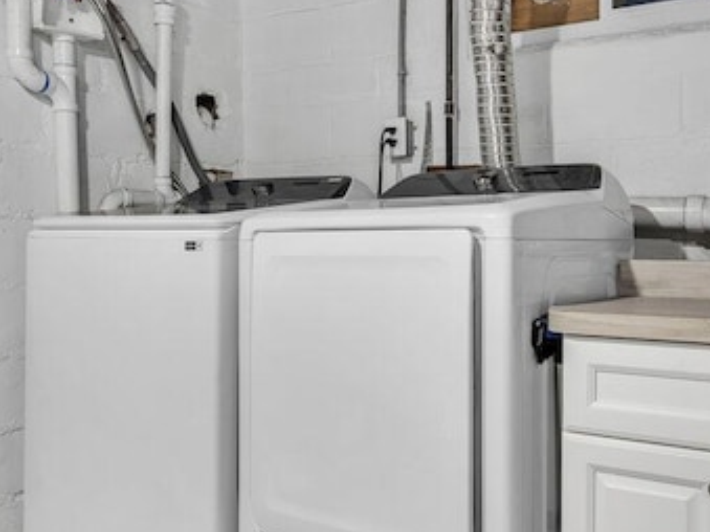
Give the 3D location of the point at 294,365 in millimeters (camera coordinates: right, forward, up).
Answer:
(-126, 1745, -210)

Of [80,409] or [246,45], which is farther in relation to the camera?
[246,45]

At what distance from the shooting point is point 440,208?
1.55m

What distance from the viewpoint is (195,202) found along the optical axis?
7.90 ft

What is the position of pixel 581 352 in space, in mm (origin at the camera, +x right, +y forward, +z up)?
(427, 1499, -163)

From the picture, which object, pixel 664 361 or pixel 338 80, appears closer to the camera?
pixel 664 361

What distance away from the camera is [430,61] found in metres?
2.69

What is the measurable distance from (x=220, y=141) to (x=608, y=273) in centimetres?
167

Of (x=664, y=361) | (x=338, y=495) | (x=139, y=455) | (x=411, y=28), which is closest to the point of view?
(x=664, y=361)

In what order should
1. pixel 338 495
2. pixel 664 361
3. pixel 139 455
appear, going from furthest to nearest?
pixel 139 455 > pixel 338 495 > pixel 664 361

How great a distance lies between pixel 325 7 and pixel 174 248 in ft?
4.50

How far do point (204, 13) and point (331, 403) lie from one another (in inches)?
72.1

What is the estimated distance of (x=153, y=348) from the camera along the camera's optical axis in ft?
6.43

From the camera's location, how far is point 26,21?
2305mm

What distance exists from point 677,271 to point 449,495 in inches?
32.7

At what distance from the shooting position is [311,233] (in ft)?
5.67

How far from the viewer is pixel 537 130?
2.48 meters

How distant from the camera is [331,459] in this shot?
1685 millimetres

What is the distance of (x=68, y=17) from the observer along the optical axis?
242 cm

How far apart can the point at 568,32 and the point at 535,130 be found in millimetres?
317

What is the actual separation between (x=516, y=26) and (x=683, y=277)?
105 cm

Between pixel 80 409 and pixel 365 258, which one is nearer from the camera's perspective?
pixel 365 258

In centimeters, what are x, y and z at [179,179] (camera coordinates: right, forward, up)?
(-60, 282, 30)
